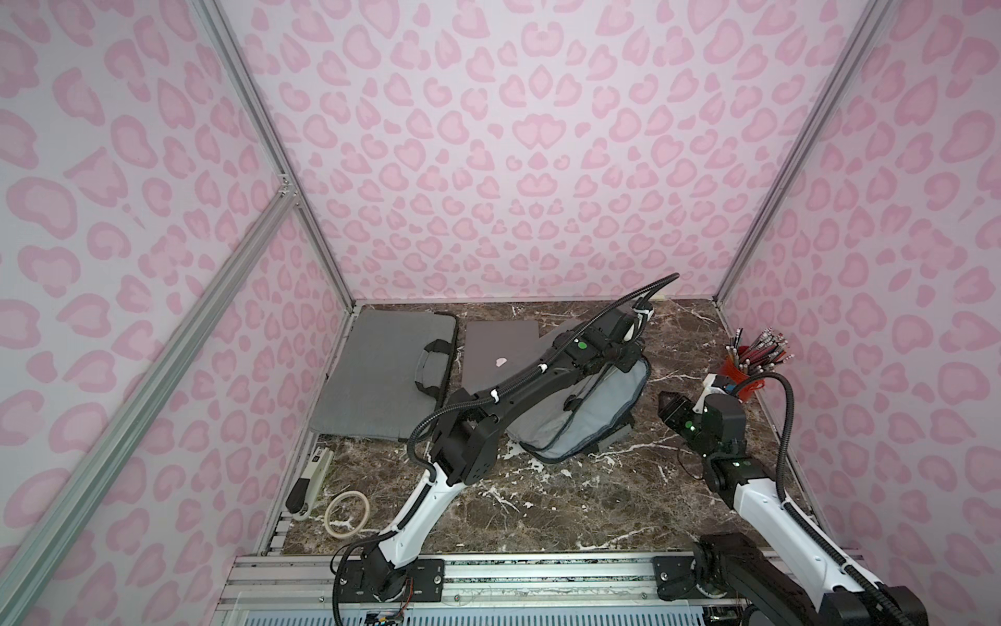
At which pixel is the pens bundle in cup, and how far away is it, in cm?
(757, 357), 92.2 cm
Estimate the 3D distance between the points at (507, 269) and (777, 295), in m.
0.738
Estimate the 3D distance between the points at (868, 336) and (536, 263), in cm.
78.2
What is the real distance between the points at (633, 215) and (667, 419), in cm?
56.9
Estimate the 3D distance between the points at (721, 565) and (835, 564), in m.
0.222
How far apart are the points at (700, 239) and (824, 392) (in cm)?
49.2
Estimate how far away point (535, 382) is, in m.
0.610
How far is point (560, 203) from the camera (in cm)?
103.0
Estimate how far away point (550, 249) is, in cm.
114.0
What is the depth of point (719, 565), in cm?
64.6
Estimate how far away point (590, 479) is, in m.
0.877
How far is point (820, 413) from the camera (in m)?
0.894
